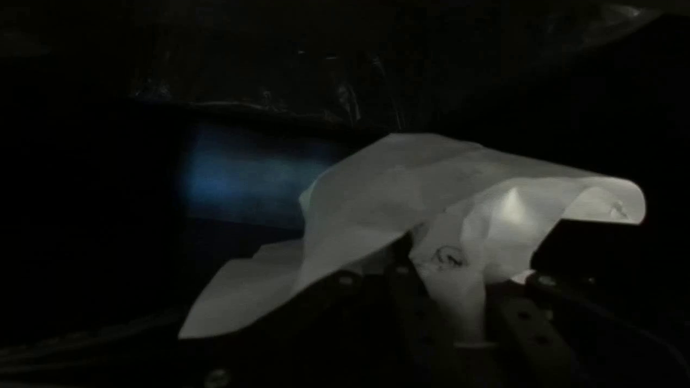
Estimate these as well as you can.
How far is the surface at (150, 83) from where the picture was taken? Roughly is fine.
45 centimetres
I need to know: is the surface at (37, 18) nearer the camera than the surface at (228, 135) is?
Yep
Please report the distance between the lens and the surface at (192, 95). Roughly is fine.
46 centimetres
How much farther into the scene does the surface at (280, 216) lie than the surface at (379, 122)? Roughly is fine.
16 centimetres
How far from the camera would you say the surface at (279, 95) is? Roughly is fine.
47 centimetres
